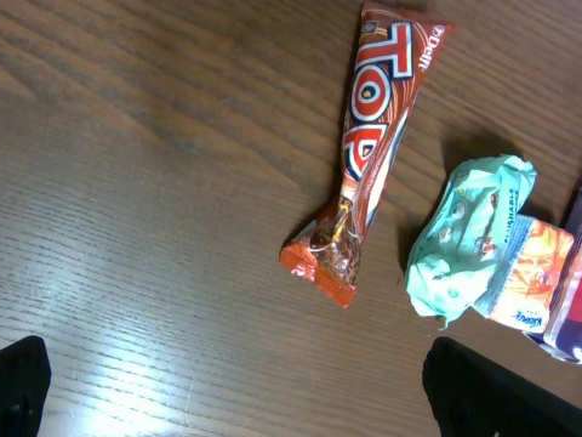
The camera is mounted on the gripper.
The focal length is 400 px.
true length of the green packet (m) = 0.109
nearer item, the green packet vs the red snack bag = red snack bag
